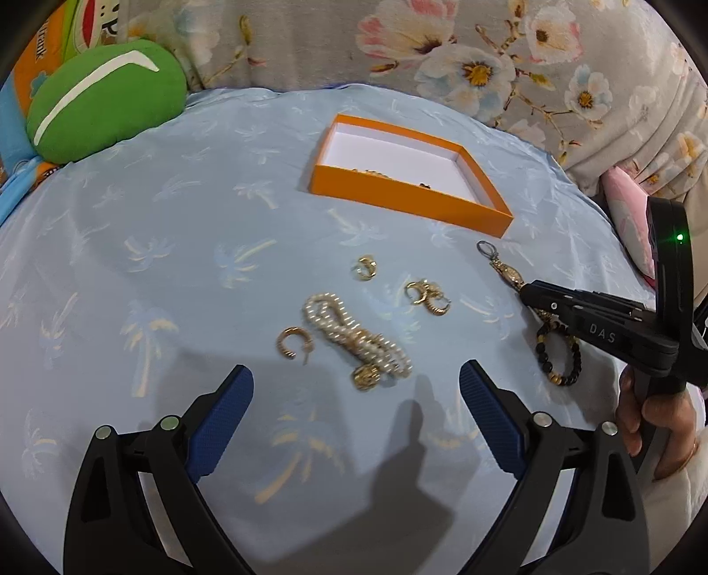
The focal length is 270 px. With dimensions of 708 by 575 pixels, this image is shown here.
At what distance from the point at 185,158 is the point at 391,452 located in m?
0.356

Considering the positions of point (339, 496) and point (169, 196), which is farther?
point (169, 196)

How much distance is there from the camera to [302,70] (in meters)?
0.419

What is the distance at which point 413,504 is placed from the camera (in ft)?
0.313

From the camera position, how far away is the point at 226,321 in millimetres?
140

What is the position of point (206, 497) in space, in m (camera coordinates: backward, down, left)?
(-0.079, 0.092, 0.065)

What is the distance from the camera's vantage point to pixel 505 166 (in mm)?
429

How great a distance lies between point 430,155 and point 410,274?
287mm

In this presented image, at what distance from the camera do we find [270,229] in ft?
0.651

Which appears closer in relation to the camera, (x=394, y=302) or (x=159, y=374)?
(x=159, y=374)

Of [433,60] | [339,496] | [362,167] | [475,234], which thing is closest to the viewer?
[339,496]

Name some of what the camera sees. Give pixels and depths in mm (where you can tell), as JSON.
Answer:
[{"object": "orange box", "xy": [409, 197], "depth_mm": 240}, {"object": "gold watch", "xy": [509, 272], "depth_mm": 223}, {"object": "pearl strand", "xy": [354, 343]}]

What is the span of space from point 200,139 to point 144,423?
1.173 feet

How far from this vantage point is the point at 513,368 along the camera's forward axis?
158 millimetres

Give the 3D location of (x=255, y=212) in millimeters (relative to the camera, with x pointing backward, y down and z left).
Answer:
(-210, -62, 81)

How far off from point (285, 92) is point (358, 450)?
57.3 cm

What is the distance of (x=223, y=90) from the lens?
407mm

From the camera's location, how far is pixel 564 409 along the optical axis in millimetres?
139
